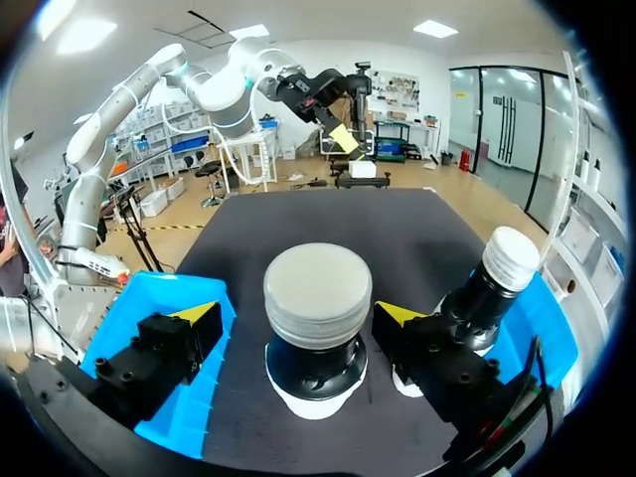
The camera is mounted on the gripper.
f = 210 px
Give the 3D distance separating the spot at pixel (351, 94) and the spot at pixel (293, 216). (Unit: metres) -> 2.31 m
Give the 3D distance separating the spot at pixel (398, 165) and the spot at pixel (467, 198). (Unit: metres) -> 1.46 m
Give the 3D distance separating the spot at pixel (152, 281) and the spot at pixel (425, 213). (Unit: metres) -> 0.61 m
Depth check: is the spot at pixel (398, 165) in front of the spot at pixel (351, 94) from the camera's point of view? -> no
